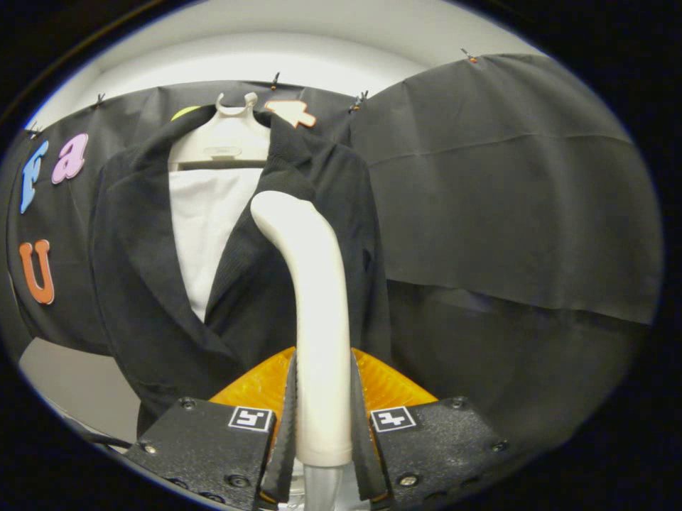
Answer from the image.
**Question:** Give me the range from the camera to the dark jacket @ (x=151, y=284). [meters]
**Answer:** 0.160 meters

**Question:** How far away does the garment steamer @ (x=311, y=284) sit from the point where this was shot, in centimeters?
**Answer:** 12.4 centimeters

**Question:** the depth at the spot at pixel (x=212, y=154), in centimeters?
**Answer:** 22.0 centimeters

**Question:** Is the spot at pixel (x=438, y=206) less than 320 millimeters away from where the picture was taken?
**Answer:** No

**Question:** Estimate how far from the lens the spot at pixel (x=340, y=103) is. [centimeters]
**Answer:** 80.6 centimeters

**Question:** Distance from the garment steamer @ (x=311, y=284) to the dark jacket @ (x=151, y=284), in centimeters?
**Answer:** 16.8 centimeters

